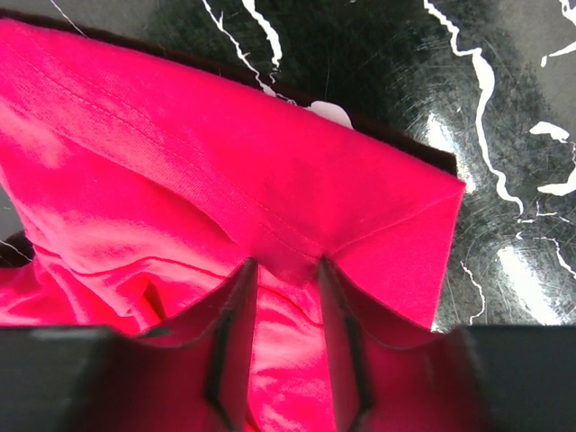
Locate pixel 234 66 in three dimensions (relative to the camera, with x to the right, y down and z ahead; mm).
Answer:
(-18, -49, 112)

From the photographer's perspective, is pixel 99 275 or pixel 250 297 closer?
pixel 250 297

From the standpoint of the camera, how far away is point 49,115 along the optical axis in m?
0.12

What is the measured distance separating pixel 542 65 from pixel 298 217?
0.09 metres

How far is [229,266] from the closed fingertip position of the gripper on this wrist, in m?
0.03

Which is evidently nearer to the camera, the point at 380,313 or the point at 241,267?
the point at 380,313

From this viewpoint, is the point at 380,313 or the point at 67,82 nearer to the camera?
the point at 380,313

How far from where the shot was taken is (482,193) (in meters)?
0.12

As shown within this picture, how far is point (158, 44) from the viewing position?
11.2 cm

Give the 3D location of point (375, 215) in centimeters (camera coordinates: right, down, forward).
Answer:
(2.9, -0.2, 12.4)

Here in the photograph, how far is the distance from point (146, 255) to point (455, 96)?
0.438ft

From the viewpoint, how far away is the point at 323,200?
0.409 feet

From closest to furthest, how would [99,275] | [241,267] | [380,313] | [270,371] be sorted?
1. [380,313]
2. [241,267]
3. [99,275]
4. [270,371]

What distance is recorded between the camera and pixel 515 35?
3.68 inches

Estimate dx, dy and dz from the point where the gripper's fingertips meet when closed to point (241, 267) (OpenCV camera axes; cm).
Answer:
(-1.7, -0.2, -1.9)

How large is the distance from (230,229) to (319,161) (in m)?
0.04

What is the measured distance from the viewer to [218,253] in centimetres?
14.6

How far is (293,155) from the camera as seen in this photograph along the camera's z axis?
118 mm

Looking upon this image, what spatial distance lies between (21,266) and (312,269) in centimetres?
17.2

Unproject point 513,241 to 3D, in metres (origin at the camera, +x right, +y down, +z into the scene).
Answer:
(0.084, 0.008, 0.132)

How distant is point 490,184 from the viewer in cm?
12.1

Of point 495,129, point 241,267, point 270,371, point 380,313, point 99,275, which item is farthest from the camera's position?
point 270,371

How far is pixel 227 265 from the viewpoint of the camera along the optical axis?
0.493 feet

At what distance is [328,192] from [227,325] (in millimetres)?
61

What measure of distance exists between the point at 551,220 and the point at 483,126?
4.7cm

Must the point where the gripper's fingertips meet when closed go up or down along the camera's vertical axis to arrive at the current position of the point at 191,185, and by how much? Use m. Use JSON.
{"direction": "up", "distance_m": 0.032}

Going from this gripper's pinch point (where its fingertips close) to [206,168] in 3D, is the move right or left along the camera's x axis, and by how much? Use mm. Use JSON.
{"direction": "left", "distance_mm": 28}
